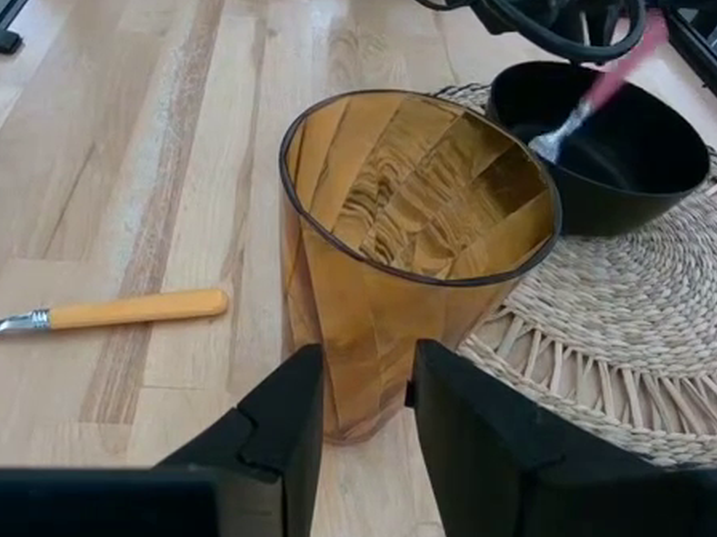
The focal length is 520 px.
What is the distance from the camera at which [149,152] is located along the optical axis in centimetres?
37.0

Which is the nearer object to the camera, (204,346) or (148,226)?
(204,346)

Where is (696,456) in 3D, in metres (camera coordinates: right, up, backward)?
(0.186, -0.104, -0.301)

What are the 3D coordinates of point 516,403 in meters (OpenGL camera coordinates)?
(0.023, -0.020, -0.077)

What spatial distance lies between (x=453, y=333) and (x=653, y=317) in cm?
26.2

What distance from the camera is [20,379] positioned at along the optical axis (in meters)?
0.249

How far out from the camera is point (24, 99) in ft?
1.243

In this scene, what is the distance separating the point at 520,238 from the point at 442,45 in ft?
1.449

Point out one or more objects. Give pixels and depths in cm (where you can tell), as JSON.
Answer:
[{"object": "glass", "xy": [415, 237]}, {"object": "bowl", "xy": [615, 165], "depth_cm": 44.6}]

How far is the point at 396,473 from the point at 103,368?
0.532 ft

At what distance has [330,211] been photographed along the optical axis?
0.707 ft

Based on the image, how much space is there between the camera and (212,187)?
0.361 metres

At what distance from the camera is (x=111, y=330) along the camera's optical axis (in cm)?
27.6

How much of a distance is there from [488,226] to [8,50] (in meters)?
0.436

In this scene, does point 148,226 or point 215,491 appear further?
point 148,226

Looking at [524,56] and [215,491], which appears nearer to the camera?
[215,491]

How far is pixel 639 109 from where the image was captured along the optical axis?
0.431 meters

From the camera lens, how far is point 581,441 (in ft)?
0.217
